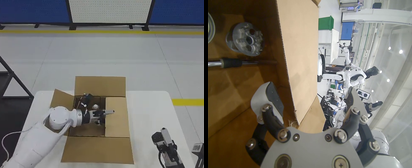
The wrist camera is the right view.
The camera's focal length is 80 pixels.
Find out if the point at (235,115) is farther than 30 centimeters from the camera
Answer yes or no.
No.

Find out if the point at (267,42) is farther than 39 centimeters from the camera
Answer yes or no.
No.

Find out if the grey metal hub at pixel (245,41) is farther than 5 centimeters from the camera
Answer yes or no.
Yes.

